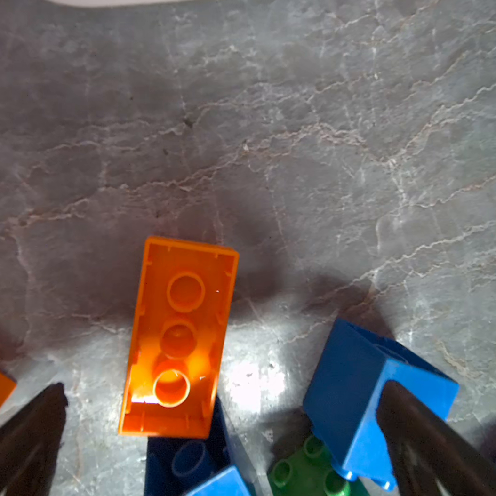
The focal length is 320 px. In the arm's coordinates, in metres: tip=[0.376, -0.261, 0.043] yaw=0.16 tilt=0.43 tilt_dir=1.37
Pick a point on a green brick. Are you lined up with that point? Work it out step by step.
Green brick: pixel (305, 481)
Where the gripper would land: (210, 368)
Gap right in the image: about 0.038 m
Gap up in the image: about -0.048 m
Image right, in the arm's axes = (cos(yaw), sin(yaw)) = (cos(0.16), sin(0.16)) = (0.987, 0.159)
Image up, in the arm's axes = (-sin(yaw), cos(yaw)) = (-0.159, 0.987)
Move = gap right * image right + gap up * image up = 0.038 * (0.987, 0.159) + (-0.048) * (-0.159, 0.987) = (0.045, -0.041) m
New position = tip + move = (0.376, -0.261) + (0.045, -0.041) = (0.421, -0.302) m
Length of the move = sqrt(0.045^2 + (-0.041)^2) = 0.061 m
Lined up (within 0.02 m)? 0.061 >= 0.02, so no
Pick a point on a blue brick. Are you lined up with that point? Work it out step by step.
Blue brick: pixel (364, 359)
Where the gripper would land: (210, 368)
Gap right in the image: about 0.054 m
Gap up in the image: about 0.002 m
Image right, in the arm's axes = (cos(yaw), sin(yaw)) = (cos(0.16), sin(0.16)) = (0.987, 0.159)
Image up, in the arm's axes = (-sin(yaw), cos(yaw)) = (-0.159, 0.987)
Move = gap right * image right + gap up * image up = 0.054 * (0.987, 0.159) + 0.002 * (-0.159, 0.987) = (0.053, 0.011) m
New position = tip + move = (0.376, -0.261) + (0.053, 0.011) = (0.429, -0.250) m
Length of the move = sqrt(0.053^2 + 0.011^2) = 0.054 m
Lined up (within 0.02 m)? 0.054 >= 0.02, so no
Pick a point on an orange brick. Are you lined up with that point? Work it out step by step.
Orange brick: pixel (186, 287)
Where the gripper would land: (210, 368)
Gap right in the image: about -0.009 m
Gap up in the image: about 0.028 m
Image right, in the arm's axes = (cos(yaw), sin(yaw)) = (cos(0.16), sin(0.16)) = (0.987, 0.159)
Image up, in the arm's axes = (-sin(yaw), cos(yaw)) = (-0.159, 0.987)
Move = gap right * image right + gap up * image up = -0.009 * (0.987, 0.159) + 0.028 * (-0.159, 0.987) = (-0.013, 0.026) m
New position = tip + move = (0.376, -0.261) + (-0.013, 0.026) = (0.363, -0.235) m
Length of the move = sqrt((-0.013)^2 + 0.026^2) = 0.029 m
Lined up (within 0.02 m)? 0.029 >= 0.02, so no
